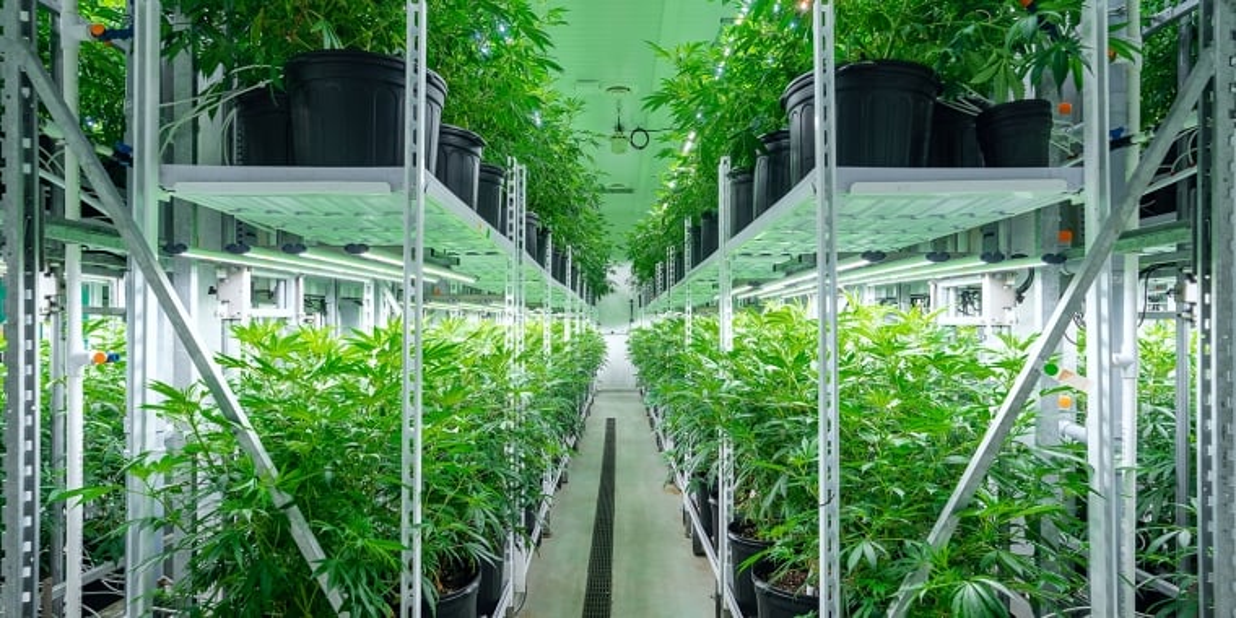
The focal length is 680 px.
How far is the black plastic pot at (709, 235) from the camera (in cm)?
428.1
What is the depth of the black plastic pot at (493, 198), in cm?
283.2
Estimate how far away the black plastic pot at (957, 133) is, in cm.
178.4
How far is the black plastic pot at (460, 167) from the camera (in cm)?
219.7
